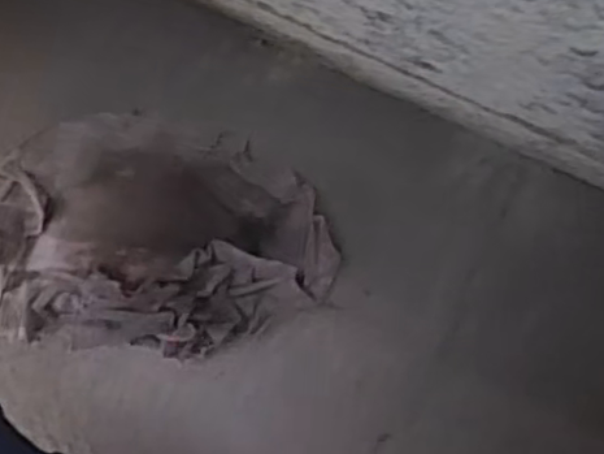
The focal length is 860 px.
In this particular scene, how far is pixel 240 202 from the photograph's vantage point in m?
0.443

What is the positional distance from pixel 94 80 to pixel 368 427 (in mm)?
237

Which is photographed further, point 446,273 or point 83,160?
point 446,273

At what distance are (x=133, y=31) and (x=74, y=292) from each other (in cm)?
13.4

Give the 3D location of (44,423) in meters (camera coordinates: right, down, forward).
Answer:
(-0.133, 0.101, 0.465)

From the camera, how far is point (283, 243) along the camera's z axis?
44.6cm

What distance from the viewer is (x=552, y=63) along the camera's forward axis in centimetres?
23.6

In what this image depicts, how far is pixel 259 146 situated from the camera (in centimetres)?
44.9

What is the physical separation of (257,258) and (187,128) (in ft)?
0.256

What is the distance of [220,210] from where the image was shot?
1.468 feet

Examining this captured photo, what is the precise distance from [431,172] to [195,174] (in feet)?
0.422

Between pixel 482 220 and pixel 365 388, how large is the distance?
0.367 ft

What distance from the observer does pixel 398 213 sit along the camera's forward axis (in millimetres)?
471

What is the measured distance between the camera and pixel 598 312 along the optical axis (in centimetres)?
54.0

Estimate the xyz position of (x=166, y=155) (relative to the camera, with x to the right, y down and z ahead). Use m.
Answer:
(-0.069, -0.037, 0.443)

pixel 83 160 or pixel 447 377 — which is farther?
pixel 447 377

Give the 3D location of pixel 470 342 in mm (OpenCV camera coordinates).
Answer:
(94, 64, 481)

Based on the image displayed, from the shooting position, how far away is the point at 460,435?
48.6 cm

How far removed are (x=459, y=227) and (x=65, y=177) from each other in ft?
0.680

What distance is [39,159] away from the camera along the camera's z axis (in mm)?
423
